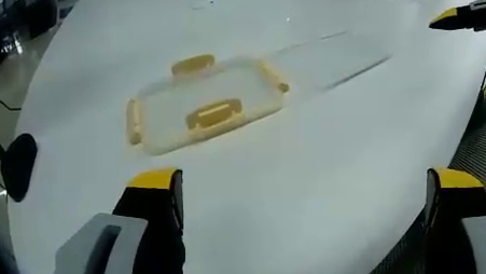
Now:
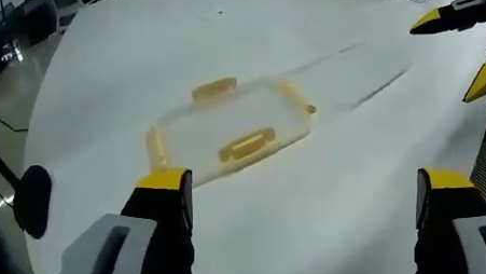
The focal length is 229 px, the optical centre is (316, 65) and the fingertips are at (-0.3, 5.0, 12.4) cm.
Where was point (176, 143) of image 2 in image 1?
[151, 112]
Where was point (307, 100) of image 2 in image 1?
[281, 79]
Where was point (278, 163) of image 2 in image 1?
[247, 135]
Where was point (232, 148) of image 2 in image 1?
[198, 115]
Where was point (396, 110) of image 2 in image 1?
[372, 94]
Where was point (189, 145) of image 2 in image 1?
[162, 114]
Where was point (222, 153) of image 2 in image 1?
[189, 120]
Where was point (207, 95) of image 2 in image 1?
[186, 71]
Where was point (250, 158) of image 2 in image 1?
[218, 127]
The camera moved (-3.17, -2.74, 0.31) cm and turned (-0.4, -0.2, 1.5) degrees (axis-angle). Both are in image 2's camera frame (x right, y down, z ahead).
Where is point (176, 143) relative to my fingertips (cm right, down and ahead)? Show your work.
In image 1: (151, 112)
Lens distortion: too large to triangulate
Depth ≈ 21.3 cm
Right of the camera ≈ -15.9 cm
Down from the camera ≈ 8.8 cm
Offset = (right, down, depth) - fingertips = (-15.9, 8.8, 21.3) - (-0.3, 5.0, 12.4) = (-15.6, 3.8, 8.9) cm
If I closed now, would that point be between the fingertips? no
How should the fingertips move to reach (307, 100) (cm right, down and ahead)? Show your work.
In image 1: (281, 79)
Lens distortion: small
Without the rotation = (281, 79) rotated by (0.4, 0.2, -1.5) degrees = (282, 78)
Parallax in x = 282 - 307 = -25 px
Pixels from centre = 282 - 316 = -34 px
Depth = (focal length * move right - pixels from centre * move ahead) / parallax = (229 * (-3.17) - (-34) * 0.31) / (-25) = (-725.93 - (-10.54)) / (-25) = -715.39 / (-25) = 28.6 cm
Right of the camera = (x - centre x) * depth / focal length = (307 - 316) * 28.6 / 229 = -1.1 cm
Down from the camera = (y - centre y) * depth / focal length = (100 - 65) * 28.6 / 229 = 4.4 cm
Offset = (right, down, depth) - fingertips = (-1.1, 4.4, 28.6) - (-0.3, 5.0, 12.4) = (-0.8, -0.6, 16.2) cm
If I closed now, would that point be between the fingertips? no
